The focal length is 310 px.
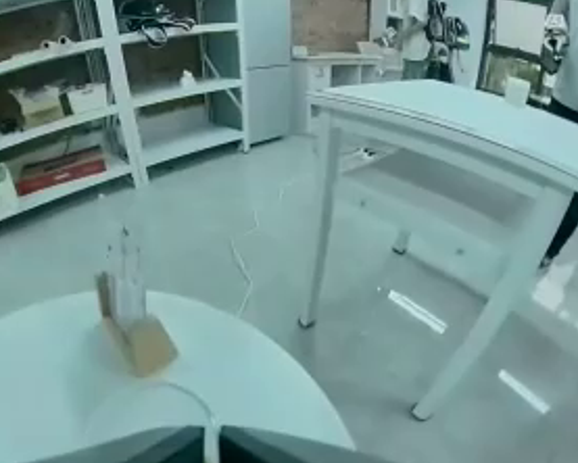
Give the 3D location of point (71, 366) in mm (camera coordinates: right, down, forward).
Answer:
(-207, 131, 239)

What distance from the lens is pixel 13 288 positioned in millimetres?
1120

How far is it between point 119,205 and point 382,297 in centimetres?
161.4

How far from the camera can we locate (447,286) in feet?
4.440

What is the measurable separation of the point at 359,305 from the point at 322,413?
1.029 meters

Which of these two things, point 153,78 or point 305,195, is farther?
point 153,78

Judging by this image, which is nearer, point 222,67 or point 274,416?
point 274,416

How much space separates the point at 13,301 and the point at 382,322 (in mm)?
1608

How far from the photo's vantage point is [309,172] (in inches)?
90.73

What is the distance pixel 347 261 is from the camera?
145.7 cm

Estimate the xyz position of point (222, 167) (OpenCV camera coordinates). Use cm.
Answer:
(-49.2, -49.0, 234.1)

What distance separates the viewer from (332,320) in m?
1.152

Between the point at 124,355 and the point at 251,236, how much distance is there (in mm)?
1337

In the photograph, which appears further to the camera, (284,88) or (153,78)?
(284,88)

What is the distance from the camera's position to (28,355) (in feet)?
0.778

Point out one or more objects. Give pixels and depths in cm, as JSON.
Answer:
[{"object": "white table", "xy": [462, 140], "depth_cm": 53.7}]

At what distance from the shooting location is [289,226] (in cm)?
168.2

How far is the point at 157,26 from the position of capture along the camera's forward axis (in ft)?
5.667
